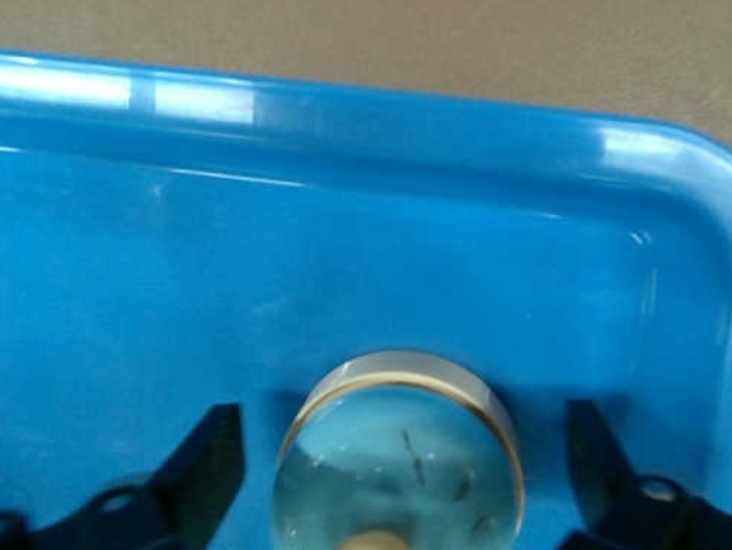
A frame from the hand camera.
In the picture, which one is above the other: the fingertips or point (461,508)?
the fingertips

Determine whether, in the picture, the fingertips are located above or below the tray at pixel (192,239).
below

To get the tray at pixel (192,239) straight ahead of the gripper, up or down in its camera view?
up

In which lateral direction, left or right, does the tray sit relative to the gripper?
left

